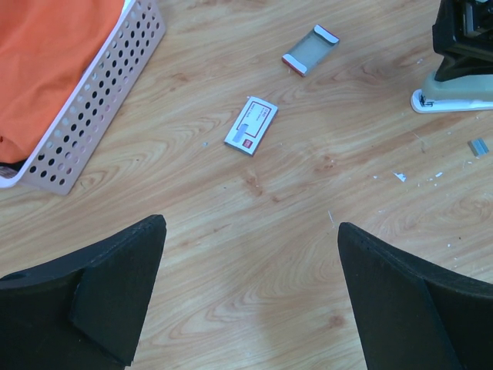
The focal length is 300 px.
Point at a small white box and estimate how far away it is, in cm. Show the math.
Position in the image: (245, 135)
Edges: (238, 149), (264, 101)
Size in the image = sqrt((264 - 238)**2 + (149 - 101)**2) = 55 px
Physical size ~ 6.9 cm
Distance = focal length * physical size / size in the image = 300 * 6.9 / 55 = 37.6 cm
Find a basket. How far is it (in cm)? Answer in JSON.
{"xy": [54, 167], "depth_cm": 32.9}
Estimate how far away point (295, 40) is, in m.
0.406
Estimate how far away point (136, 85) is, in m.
0.408
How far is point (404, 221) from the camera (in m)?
0.326
